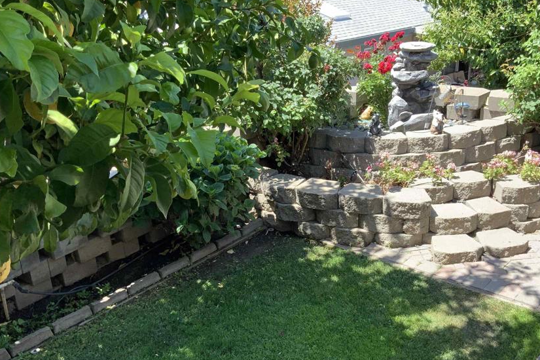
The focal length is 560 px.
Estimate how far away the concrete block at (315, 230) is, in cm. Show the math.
Edge pixels: (297, 227), (330, 234)
Real size ≈ 33.0 cm
Size in pixels = √((330 - 297)² + (234 - 227)²) = 34 px
Distance = focal length · real size / size in pixels = 560 · 33.0 / 34 = 543.5 cm
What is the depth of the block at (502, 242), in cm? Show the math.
Edge pixels: (482, 246), (527, 240)
Real size ≈ 40.5 cm
Size in pixels = √((527 - 482)² + (246 - 240)²) = 45 px
Distance = focal length · real size / size in pixels = 560 · 40.5 / 45 = 504.0 cm
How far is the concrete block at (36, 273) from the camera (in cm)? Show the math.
Edge pixels: (24, 280), (49, 268)
Real size ≈ 22.3 cm
Size in pixels = √((49 - 24)² + (280 - 268)²) = 28 px
Distance = focal length · real size / size in pixels = 560 · 22.3 / 28 = 446.0 cm
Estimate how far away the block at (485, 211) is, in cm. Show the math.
Edge pixels: (464, 201), (510, 222)
Real size ≈ 46.5 cm
Size in pixels = √((510 - 464)² + (222 - 201)²) = 51 px
Distance = focal length · real size / size in pixels = 560 · 46.5 / 51 = 510.6 cm
